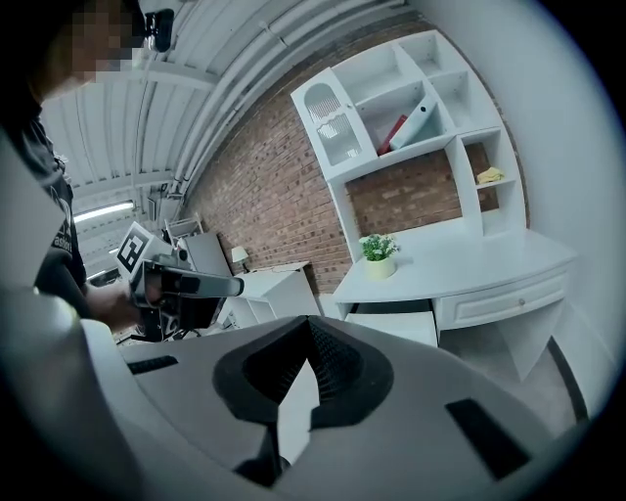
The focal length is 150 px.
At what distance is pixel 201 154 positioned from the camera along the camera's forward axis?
1.587m

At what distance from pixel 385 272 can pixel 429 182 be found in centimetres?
69.8

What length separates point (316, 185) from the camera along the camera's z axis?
115.7 centimetres

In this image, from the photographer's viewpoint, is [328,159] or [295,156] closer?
[328,159]

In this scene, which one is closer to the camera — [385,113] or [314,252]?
[385,113]

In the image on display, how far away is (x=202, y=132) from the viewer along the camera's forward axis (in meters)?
1.290

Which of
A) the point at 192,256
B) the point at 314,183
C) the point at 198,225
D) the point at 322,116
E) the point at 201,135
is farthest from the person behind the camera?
the point at 198,225

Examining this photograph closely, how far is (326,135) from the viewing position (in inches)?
27.59

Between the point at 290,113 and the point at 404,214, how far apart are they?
1.274 m

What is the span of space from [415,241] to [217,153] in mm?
2506

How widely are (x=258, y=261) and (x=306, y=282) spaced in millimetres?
827

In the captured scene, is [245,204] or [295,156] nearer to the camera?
[295,156]

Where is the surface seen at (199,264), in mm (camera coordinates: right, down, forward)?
(-1601, 309, 1828)

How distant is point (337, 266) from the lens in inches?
50.03

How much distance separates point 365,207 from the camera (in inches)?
39.84

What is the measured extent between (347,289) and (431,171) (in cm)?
89.2

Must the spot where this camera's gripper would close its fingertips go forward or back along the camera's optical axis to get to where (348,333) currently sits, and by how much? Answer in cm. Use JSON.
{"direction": "back", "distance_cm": 2.8}

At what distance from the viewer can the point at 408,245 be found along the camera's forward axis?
2.422 feet

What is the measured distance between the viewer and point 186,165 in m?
1.681

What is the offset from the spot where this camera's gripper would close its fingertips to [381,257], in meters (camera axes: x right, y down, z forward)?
(0.308, 0.007, 0.470)

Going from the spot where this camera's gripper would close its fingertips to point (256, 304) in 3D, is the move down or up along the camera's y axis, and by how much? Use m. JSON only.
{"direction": "down", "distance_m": 0.471}

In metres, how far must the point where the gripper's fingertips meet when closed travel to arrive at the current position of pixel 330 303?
1.410

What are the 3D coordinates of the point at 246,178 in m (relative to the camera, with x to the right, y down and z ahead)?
(-0.720, -0.744, 1.538)

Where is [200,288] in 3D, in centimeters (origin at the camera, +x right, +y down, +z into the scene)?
(-13.8, 5.7, 15.7)

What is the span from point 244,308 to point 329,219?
1.355 meters

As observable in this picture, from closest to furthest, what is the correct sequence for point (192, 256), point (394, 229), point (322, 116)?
point (322, 116), point (394, 229), point (192, 256)

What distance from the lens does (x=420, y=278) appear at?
46.4cm
